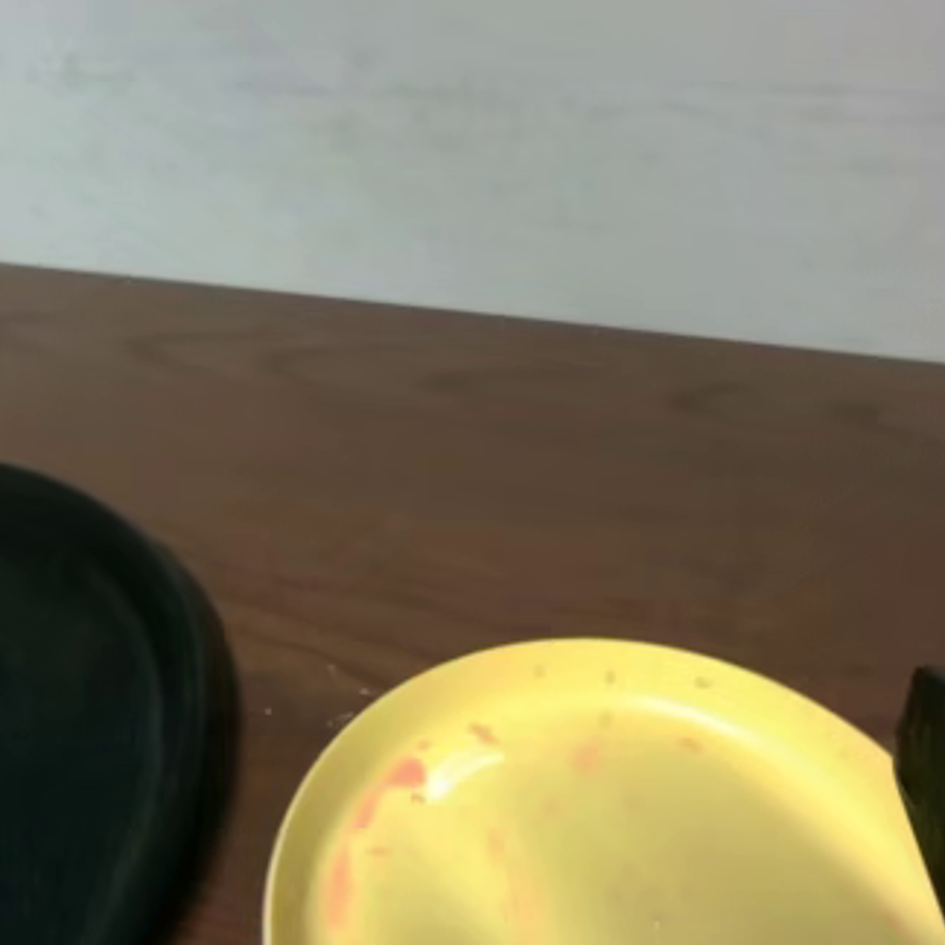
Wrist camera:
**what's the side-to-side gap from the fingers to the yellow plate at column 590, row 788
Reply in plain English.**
Approximately 0.057m right.

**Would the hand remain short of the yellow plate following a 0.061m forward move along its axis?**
Yep

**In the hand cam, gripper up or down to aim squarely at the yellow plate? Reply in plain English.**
It's down.

